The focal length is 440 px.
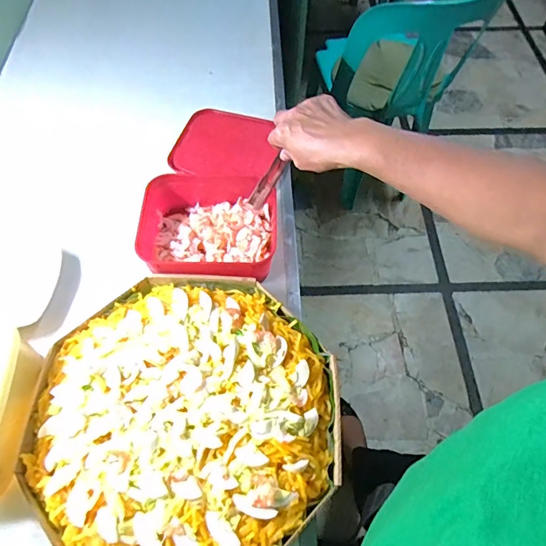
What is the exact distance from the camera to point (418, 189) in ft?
1.380

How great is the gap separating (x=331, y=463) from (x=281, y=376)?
11.3cm

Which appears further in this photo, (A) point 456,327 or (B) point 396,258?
(B) point 396,258

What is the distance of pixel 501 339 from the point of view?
1351 millimetres

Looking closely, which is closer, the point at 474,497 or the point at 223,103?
the point at 474,497

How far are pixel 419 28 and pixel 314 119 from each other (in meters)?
0.754

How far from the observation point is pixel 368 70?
1335 mm

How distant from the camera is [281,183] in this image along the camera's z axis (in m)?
0.729

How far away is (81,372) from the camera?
1.735 ft

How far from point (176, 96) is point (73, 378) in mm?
575

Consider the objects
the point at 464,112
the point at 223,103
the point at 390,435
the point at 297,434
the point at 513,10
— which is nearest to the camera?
the point at 297,434

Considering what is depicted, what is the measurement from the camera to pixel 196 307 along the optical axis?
576 millimetres

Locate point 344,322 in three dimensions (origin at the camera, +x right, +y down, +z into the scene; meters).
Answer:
(0.227, 0.156, 1.388)

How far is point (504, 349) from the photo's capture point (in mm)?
1331

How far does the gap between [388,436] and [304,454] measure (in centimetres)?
81.4

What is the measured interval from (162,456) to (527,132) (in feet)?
6.196

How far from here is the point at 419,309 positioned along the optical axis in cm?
140.8

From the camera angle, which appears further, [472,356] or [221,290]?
[472,356]

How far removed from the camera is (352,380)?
1.293 meters

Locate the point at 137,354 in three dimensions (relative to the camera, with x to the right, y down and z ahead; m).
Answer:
(-0.166, 0.100, 0.537)

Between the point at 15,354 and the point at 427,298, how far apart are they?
1206mm

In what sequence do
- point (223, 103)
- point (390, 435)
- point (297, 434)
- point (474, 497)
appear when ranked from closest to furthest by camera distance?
point (474, 497) < point (297, 434) < point (223, 103) < point (390, 435)

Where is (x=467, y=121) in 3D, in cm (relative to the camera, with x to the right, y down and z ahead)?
(80.5, -62.6, 181.1)
